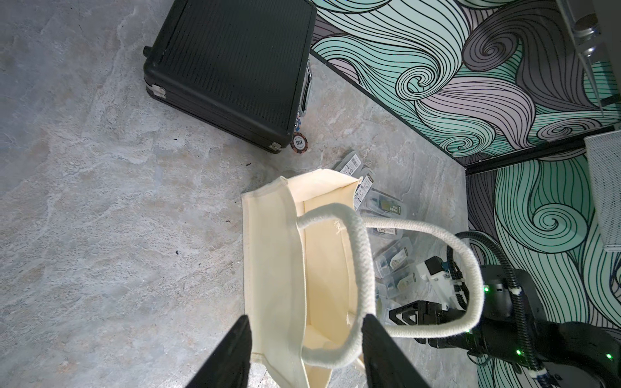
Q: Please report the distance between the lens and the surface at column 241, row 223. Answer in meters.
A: 0.345 meters
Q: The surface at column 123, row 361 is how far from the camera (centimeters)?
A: 24.9 centimeters
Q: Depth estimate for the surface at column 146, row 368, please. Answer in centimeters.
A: 25.8 centimeters
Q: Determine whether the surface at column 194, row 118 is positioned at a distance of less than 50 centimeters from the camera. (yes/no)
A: Yes
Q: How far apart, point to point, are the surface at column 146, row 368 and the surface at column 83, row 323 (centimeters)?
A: 8.5 centimeters
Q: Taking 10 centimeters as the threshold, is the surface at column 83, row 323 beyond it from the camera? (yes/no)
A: Yes
